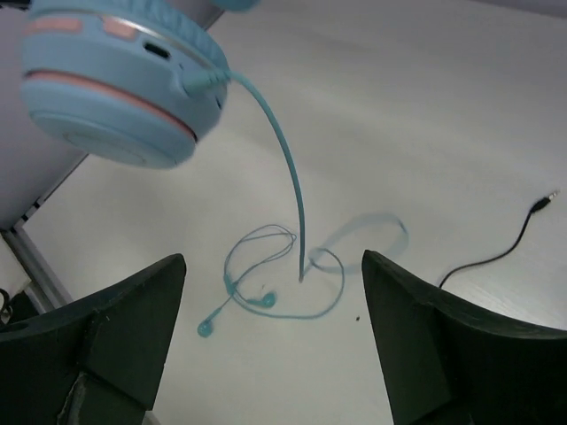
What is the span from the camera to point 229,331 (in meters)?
0.41

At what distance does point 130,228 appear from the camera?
0.52 m

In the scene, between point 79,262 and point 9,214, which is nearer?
point 79,262

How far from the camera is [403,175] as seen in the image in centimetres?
42.0

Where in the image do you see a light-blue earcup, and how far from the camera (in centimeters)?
(107, 98), 14.9 centimeters

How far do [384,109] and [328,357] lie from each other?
1.051 ft

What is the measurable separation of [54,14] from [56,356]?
0.14m

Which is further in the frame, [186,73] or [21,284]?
[21,284]

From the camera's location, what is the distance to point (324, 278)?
398 millimetres

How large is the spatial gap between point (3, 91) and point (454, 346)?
0.70m

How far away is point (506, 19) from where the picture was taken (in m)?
0.47

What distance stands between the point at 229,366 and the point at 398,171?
300 millimetres

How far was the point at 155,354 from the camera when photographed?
11.5 cm

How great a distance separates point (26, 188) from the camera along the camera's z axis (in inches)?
24.96

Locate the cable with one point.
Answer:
(293,177)

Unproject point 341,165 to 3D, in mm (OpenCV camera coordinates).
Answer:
(72, -64, 452)

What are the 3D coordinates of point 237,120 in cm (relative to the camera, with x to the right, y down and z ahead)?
(-7.3, -14.5, 54.0)

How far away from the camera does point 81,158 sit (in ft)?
2.04

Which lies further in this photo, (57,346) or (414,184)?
(414,184)
